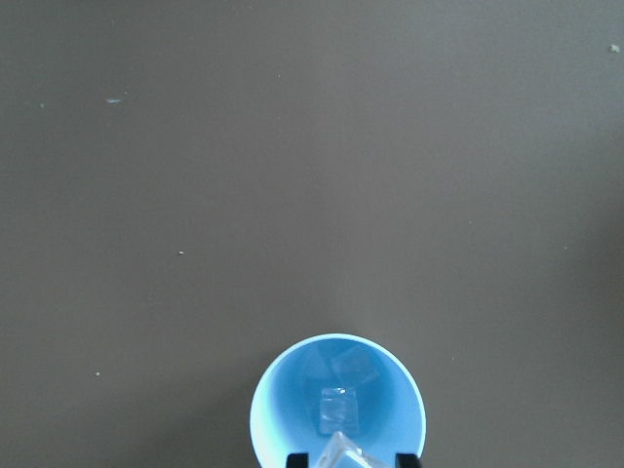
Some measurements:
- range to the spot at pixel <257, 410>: 208 millimeters.
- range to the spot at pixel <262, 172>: 298 millimeters.
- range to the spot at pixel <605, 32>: 291 millimeters.
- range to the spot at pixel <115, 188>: 304 millimeters.
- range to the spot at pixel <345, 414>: 268 millimeters.
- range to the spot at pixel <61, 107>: 313 millimeters.
